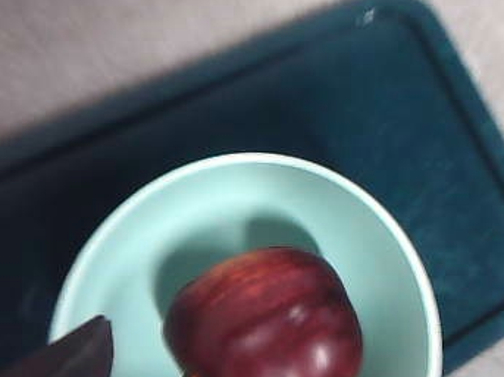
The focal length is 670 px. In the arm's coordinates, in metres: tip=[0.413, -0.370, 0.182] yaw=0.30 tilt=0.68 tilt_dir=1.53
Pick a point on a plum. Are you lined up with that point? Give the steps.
Plum: at (263, 348)
Going straight down, the gripper lands at: (243, 343)
Gap right in the image ~ 0.007 m
Gap up in the image ~ -0.001 m
Image right, in the arm's axes = (cos(yaw), sin(yaw)) = (cos(0.30), sin(0.30)) = (0.955, 0.296)
Image up, in the arm's axes = (-sin(yaw), cos(yaw)) = (-0.296, 0.955)
Move = gap right * image right + gap up * image up = 0.007 * (0.955, 0.296) + (-0.001) * (-0.296, 0.955) = (0.007, 0.001) m
New position = tip + move = (0.413, -0.370) + (0.007, 0.001) = (0.420, -0.369) m
Length of the move = sqrt(0.007**2 + 0.001**2) = 0.007 m
Lined up (within 0.02 m)? 0.007 < 0.02, so yes
